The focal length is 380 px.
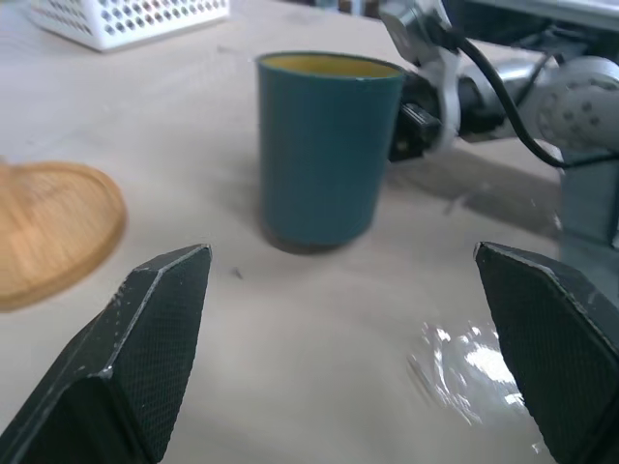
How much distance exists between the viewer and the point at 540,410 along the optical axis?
0.243ft

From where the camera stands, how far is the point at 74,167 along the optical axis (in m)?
0.261

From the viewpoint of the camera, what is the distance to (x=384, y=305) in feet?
0.676

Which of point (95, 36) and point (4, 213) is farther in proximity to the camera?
point (95, 36)

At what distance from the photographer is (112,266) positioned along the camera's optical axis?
0.223 m

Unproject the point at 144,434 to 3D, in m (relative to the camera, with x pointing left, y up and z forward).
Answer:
(0.028, -0.033, 0.063)

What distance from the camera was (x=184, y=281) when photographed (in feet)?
0.268

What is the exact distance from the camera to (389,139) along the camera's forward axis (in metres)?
0.213

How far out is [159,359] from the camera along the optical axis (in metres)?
0.068

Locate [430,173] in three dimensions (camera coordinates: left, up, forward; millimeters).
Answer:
(-96, 49, 304)

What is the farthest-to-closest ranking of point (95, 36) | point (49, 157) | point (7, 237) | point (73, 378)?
point (95, 36)
point (49, 157)
point (7, 237)
point (73, 378)

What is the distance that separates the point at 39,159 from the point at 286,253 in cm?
22.1

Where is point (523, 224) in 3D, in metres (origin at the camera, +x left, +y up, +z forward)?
(-0.151, 0.007, 0.268)

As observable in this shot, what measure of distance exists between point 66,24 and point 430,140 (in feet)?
1.626

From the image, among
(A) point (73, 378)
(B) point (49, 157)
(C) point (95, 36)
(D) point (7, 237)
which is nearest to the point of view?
(A) point (73, 378)

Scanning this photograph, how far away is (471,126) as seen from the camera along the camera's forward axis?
27.9 centimetres

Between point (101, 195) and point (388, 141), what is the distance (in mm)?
183

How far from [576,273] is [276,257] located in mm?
174

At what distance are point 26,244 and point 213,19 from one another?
0.512 meters

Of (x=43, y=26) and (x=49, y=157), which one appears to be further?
(x=43, y=26)

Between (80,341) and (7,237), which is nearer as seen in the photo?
(80,341)

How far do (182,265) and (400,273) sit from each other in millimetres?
165

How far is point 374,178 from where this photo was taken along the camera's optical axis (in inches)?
8.64
